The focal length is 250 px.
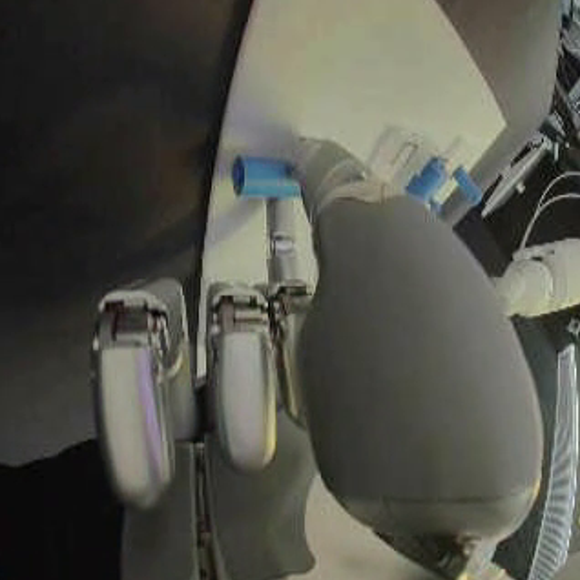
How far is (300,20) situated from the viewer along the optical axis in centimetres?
6.6

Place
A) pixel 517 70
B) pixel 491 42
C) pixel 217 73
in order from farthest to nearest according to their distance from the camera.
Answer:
pixel 517 70 > pixel 491 42 > pixel 217 73

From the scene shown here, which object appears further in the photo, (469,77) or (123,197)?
(469,77)

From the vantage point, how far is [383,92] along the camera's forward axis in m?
0.109

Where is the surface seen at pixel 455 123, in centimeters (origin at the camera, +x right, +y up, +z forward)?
(14.6, 11.9, 16.4)

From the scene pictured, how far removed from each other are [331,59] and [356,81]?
2.1cm

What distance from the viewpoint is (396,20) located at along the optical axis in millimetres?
76

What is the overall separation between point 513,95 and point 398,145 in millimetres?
233

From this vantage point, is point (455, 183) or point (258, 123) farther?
point (455, 183)

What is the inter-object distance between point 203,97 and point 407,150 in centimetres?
13.0

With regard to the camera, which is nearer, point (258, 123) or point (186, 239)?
point (258, 123)

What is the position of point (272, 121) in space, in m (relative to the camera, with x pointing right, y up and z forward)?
(-0.009, 0.058, 0.097)

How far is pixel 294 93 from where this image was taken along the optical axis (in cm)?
9.0

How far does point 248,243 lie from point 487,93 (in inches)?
9.63

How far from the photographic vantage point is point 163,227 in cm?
11.5

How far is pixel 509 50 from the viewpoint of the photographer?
0.112 m

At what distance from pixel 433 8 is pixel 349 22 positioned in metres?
0.053

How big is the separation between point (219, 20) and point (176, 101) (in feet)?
0.090

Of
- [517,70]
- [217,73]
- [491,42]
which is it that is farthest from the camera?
[517,70]

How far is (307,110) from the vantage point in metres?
0.100

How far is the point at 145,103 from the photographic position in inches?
2.68

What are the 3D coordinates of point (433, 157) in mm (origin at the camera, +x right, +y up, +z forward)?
(108, 81, 154)

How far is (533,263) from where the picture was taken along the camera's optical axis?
316mm
